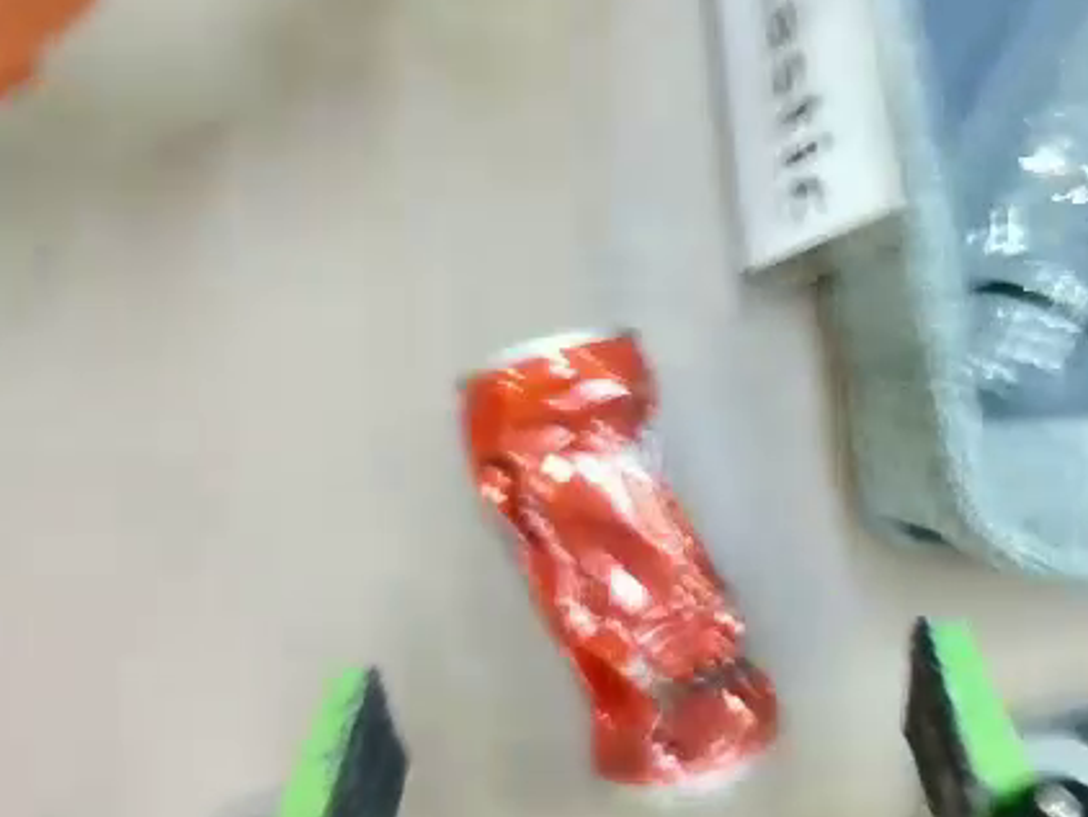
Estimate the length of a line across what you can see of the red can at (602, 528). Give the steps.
Actual size ≈ 11.5 cm
Edge pixels: (530, 343), (701, 783)
Size in the image = √((701 − 530)² + (783 − 343)²) = 472 px
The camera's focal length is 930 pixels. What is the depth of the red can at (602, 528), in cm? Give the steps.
Depth = focal length × actual size ÷ size in the image = 930 × 11.5 ÷ 472 = 22.7 cm
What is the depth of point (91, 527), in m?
0.263
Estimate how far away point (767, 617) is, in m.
0.268
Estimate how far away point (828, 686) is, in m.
0.266
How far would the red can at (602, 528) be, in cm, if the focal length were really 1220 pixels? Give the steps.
Depth = focal length × actual size ÷ size in the image = 1220 × 11.5 ÷ 472 = 29.7 cm
